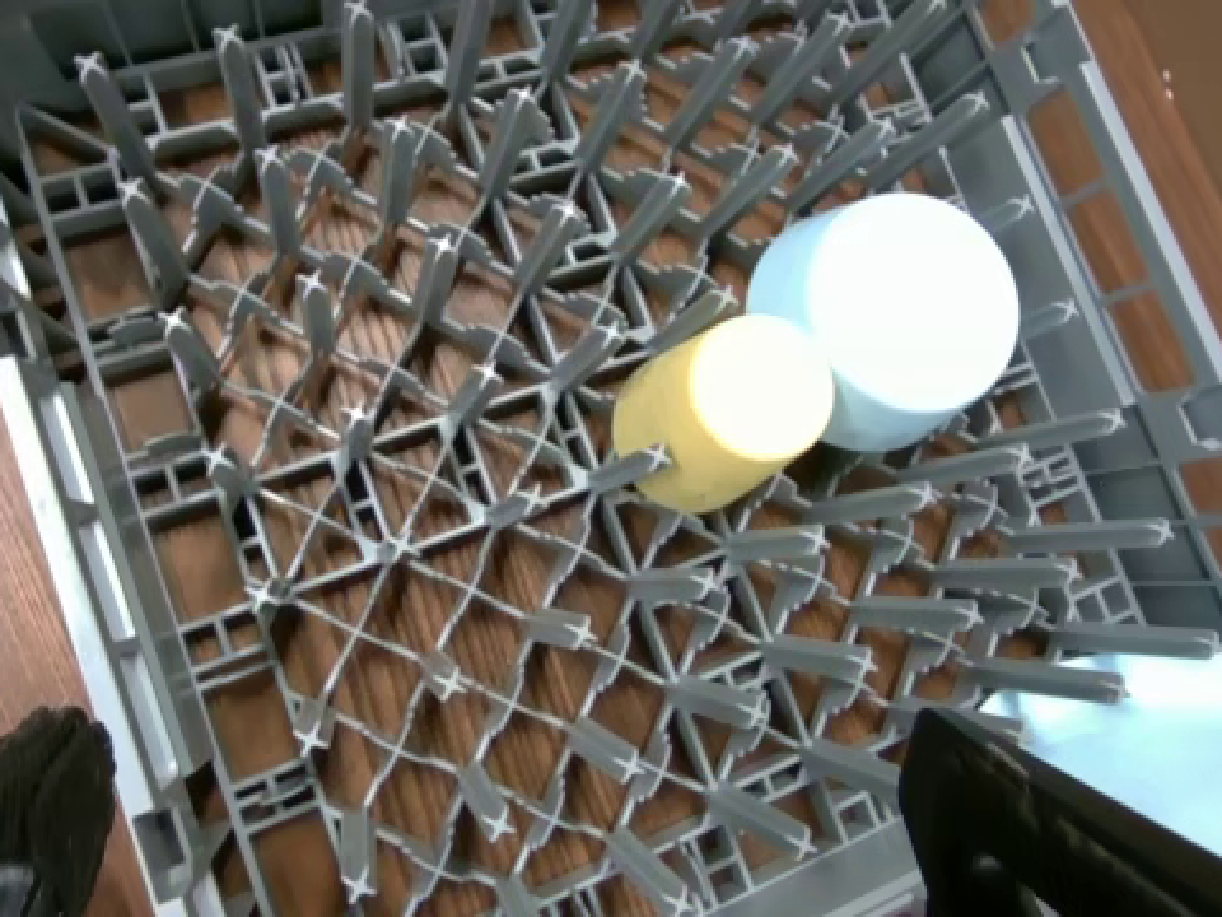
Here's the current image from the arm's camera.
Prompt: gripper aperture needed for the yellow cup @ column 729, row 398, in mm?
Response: Around 68 mm.

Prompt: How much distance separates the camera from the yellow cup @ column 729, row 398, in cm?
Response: Around 30.9 cm.

